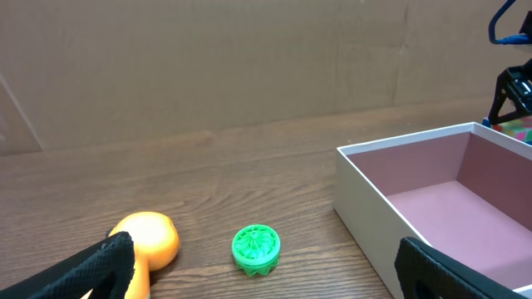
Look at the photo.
In this picture, the box at (433, 186) is positioned, with respect to the orange toy, to the right.
The gripper is, relative to the green cap at (255, 241) in this image, on the right.
The way the box at (433, 186) must go, vertically in the frame, to land at the green cap at (255, 241) is down.
